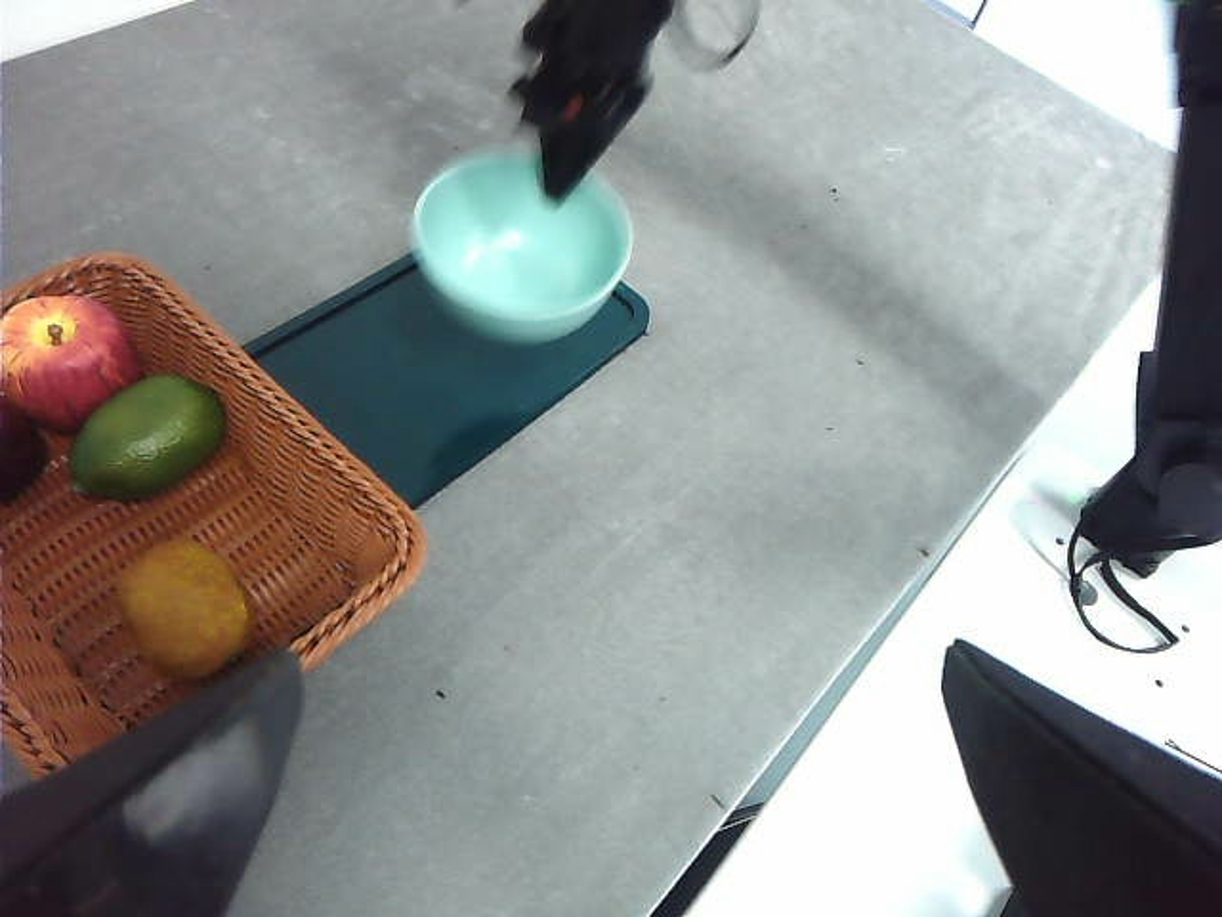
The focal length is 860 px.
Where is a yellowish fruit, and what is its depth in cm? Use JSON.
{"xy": [188, 608], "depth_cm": 41.6}
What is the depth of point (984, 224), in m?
0.776
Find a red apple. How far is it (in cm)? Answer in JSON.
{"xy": [62, 358], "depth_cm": 45.7}
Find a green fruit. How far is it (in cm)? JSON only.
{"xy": [147, 434], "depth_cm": 46.1}
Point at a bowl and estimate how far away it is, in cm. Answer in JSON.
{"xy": [518, 249], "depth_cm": 59.6}
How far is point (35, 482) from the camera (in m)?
0.485
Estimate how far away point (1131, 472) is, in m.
0.553
